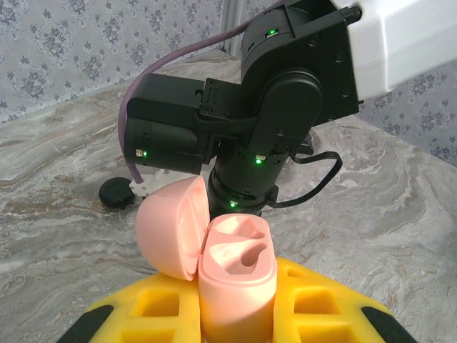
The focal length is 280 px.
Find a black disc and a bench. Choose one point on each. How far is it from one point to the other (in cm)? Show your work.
Black disc: pixel (116, 192), depth ≈ 38.8 cm
Bench: pixel (58, 236), depth ≈ 35.0 cm
Offset across the image ≈ 7.9 cm
Depth offset = 38.8 − 35.0 = 3.8 cm
Straight-line distance = √(offset across the image² + depth offset²) = √(7.9² + 3.8²) = 8.8 cm
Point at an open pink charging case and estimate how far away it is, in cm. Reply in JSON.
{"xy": [237, 275], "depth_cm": 6.4}
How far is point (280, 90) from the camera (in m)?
0.152
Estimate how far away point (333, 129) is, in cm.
60.8
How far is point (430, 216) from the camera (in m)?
0.466
